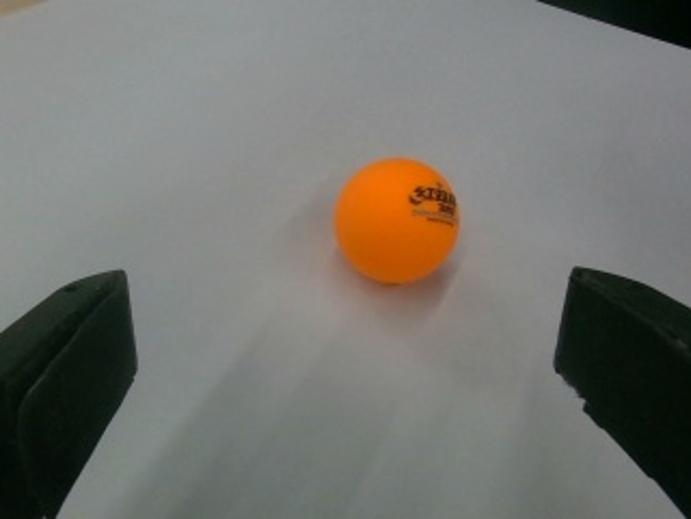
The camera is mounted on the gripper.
### 1.9 cm: is the orange table tennis ball at pixel x=398, y=213 wider than that? (Y/N)
Y

### how far away is the orange table tennis ball at pixel x=398, y=213 from the camera in this shot
Use cm.
13.4

